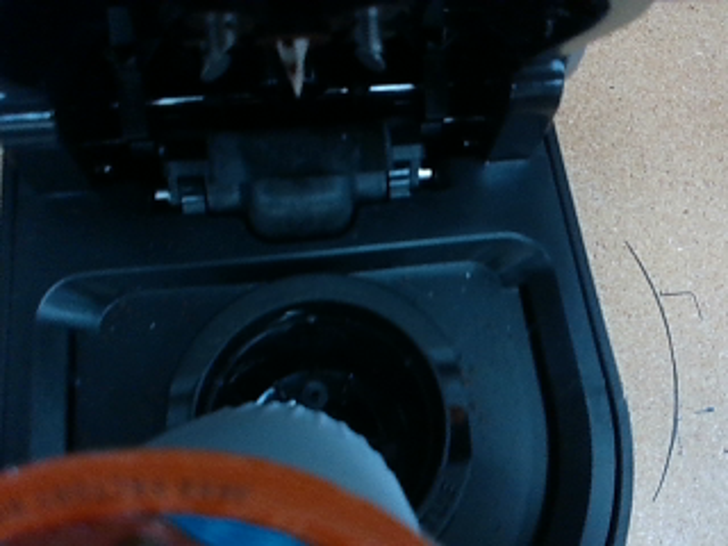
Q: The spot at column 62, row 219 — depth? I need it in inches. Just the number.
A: 5.5
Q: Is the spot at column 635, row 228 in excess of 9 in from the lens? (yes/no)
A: Yes.
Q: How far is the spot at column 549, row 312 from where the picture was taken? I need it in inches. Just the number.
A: 5.8
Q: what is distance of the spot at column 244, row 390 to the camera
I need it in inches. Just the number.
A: 6.1
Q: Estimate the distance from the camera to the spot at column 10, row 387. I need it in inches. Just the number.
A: 5.0
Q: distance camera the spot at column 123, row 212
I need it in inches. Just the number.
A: 5.6
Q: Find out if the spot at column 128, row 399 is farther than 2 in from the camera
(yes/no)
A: Yes.
